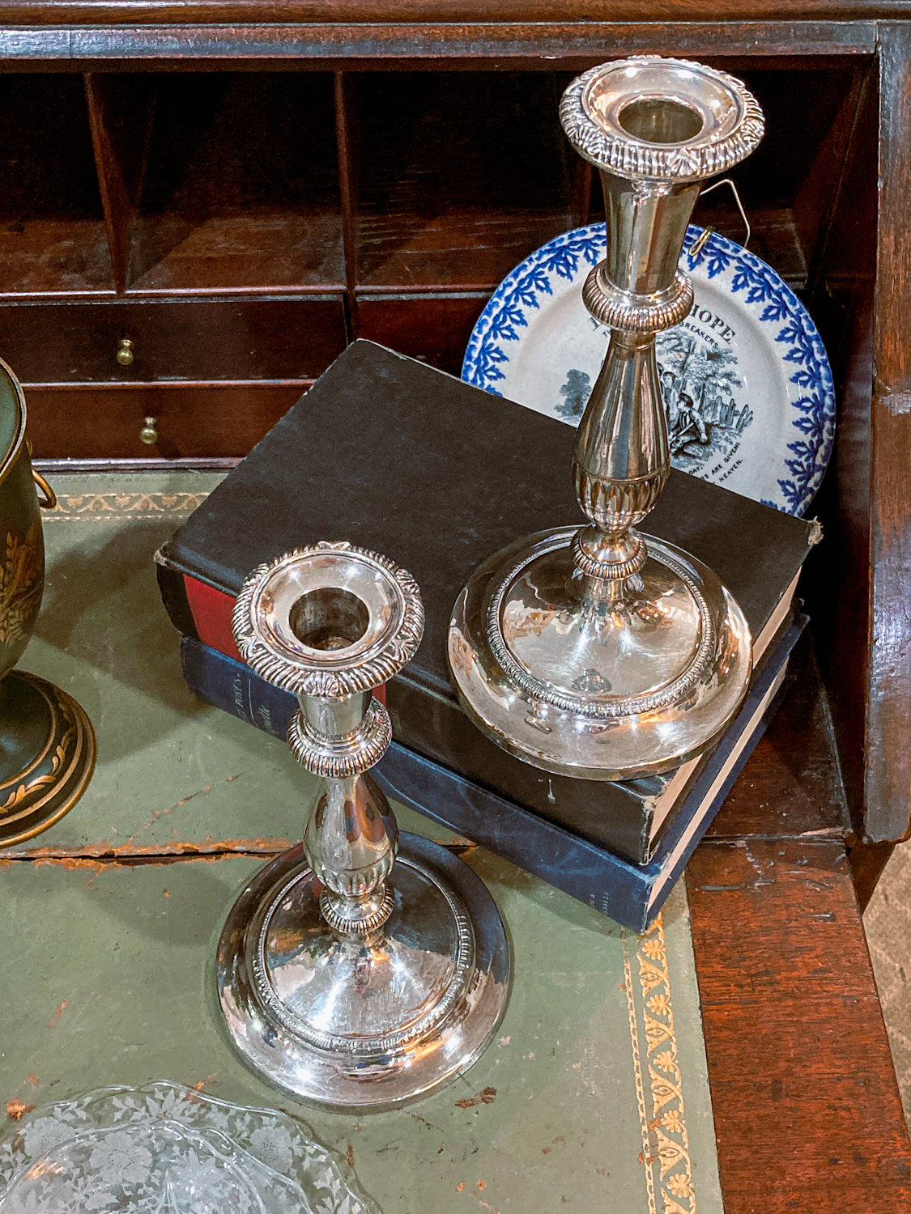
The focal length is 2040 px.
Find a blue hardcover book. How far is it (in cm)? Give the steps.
Pixel: (517, 821)
Opposite edges: (191, 689), (706, 825)
Apparent span = √((706 − 191)² + (825 − 689)²) = 533 px
Actual span ≈ 22.2 cm
Distance = focal length × actual span / apparent span = 2040 × 22.2 / 533 = 85.0 cm
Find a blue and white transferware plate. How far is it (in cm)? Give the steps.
Pixel: (702, 362)
Opposite edges: (491, 300), (833, 417)
Apparent span = √((833 − 491)² + (417 − 300)²) = 361 px
Actual span ≈ 16.7 cm
Distance = focal length × actual span / apparent span = 2040 × 16.7 / 361 = 94.4 cm
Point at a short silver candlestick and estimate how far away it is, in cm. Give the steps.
Pixel: (605, 585)
Opposite edges: (585, 774), (668, 61)
Apparent span = √((668 − 585)² + (774 − 61)²) = 718 px
Actual span ≈ 27.9 cm
Distance = focal length × actual span / apparent span = 2040 × 27.9 / 718 = 79.3 cm
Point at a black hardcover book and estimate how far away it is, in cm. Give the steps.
Pixel: (439, 531)
Opposite edges: (244, 463), (759, 647)
Apparent span = √((759 − 244)² + (647 − 463)²) = 547 px
Actual span ≈ 23.1 cm
Distance = focal length × actual span / apparent span = 2040 × 23.1 / 547 = 86.1 cm
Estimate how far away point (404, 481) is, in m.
0.87
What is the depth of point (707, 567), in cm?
83.3
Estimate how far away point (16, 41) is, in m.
0.85
